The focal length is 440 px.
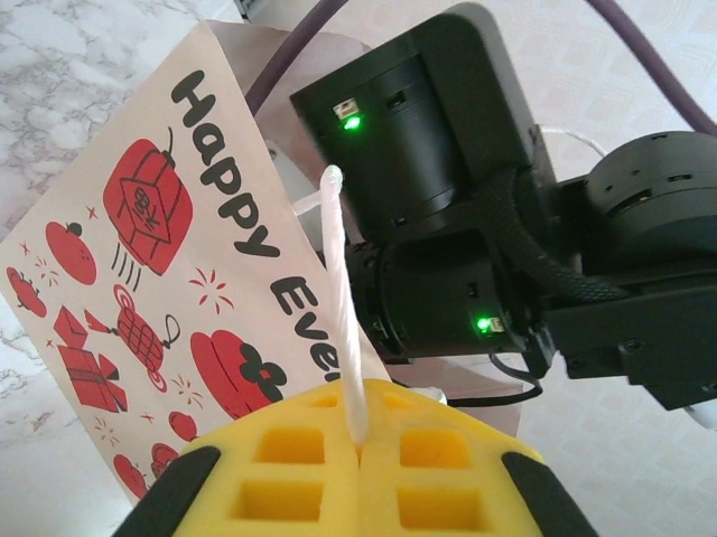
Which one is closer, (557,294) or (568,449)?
(557,294)

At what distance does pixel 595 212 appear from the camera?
0.471ft

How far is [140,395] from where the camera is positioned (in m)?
0.235

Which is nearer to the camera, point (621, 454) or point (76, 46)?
point (76, 46)

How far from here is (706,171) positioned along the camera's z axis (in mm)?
127

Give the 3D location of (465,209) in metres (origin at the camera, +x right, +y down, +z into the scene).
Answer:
(0.034, -0.018, 0.136)

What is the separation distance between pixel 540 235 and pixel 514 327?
0.119 ft

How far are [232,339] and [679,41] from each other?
1.745 ft

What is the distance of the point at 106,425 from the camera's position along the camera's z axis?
0.276 m

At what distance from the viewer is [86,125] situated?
0.375m

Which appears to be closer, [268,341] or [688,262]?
[688,262]

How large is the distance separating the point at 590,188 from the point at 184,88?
0.142 metres

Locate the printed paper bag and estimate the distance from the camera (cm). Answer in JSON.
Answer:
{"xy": [136, 257], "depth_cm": 17.8}

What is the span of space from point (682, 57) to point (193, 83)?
520 millimetres

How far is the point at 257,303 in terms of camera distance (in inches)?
6.14

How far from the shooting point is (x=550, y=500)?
52 mm

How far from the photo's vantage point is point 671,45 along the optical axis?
0.446 m

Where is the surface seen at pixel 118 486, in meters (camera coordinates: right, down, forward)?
(-0.171, 0.157, 0.311)
